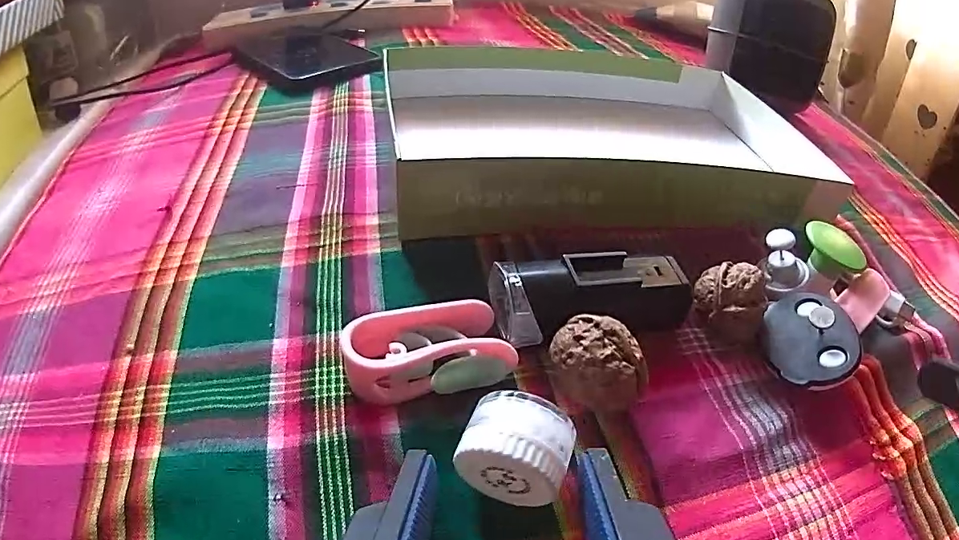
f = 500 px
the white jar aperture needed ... 2.6 centimeters
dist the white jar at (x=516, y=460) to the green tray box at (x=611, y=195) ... 12.4 centimeters
